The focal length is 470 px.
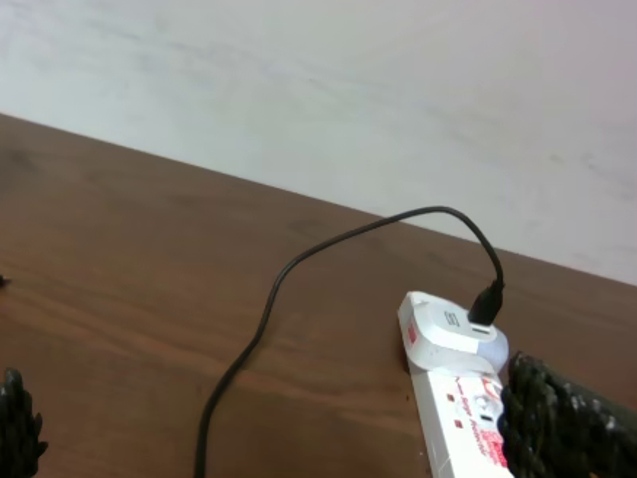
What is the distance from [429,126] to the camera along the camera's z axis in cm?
57.7

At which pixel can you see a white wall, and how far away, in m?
[381,73], 0.549 m

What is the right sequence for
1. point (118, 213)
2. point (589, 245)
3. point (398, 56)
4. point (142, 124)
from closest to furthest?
point (118, 213)
point (398, 56)
point (142, 124)
point (589, 245)

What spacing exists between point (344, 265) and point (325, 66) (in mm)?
231

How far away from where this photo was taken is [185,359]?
32.0 centimetres

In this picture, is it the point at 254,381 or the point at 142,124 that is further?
the point at 142,124

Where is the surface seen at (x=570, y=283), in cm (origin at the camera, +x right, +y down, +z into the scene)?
(29.5, 5.3, 59.8)

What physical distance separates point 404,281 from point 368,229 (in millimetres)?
92

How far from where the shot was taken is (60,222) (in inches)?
16.38

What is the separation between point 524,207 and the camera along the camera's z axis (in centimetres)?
62.3

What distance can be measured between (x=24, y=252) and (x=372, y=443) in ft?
1.01

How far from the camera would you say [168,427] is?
0.887ft

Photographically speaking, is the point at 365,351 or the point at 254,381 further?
the point at 365,351

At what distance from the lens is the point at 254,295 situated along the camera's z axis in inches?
15.96

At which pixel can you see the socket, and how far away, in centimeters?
(459, 421), 30.8 centimeters

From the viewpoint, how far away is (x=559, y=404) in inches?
3.29

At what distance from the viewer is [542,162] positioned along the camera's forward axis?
0.60m

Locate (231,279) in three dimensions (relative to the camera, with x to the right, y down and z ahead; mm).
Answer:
(-79, 36, 417)

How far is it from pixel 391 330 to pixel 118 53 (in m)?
0.44
